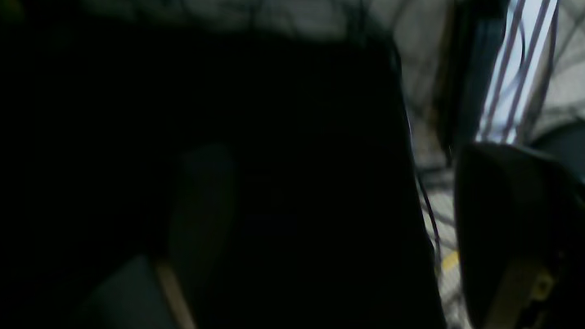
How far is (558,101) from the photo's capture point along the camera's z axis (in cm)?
53.6

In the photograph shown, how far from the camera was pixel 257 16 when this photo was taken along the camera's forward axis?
1.726 ft

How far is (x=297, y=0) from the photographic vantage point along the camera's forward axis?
51.2 centimetres

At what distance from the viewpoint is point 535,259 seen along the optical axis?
72 millimetres
